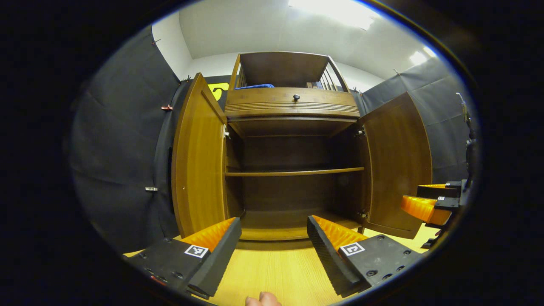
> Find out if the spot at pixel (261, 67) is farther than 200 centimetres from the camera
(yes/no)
no
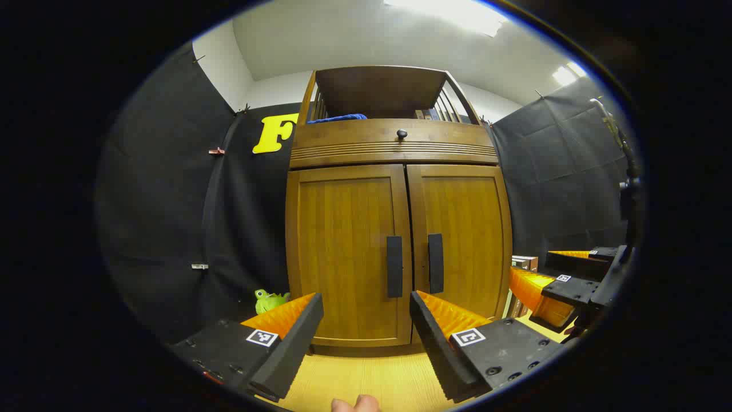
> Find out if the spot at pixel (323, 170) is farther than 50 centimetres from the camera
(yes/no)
no
